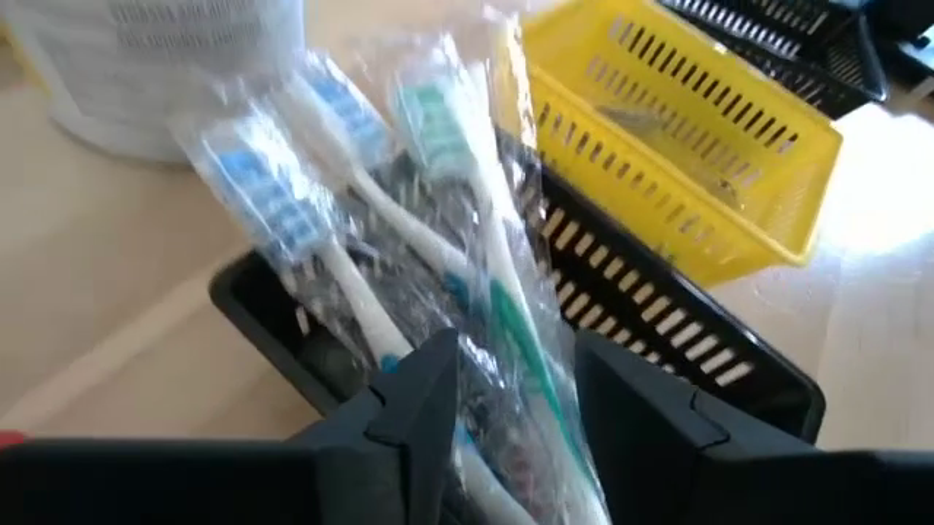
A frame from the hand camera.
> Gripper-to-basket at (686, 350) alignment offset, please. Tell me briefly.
That's 2.7 inches right and 1.2 inches down.
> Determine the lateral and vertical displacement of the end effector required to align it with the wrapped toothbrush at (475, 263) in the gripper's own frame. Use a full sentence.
Move 0.4 inches left and 0.4 inches up to align with the wrapped toothbrush at (475, 263).
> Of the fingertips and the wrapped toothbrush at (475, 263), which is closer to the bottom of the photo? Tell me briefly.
The fingertips are nearer the bottom of the photo than the wrapped toothbrush at (475, 263).
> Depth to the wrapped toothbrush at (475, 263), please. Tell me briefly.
5.4 inches.
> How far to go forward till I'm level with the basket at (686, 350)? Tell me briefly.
Still 2.1 inches.
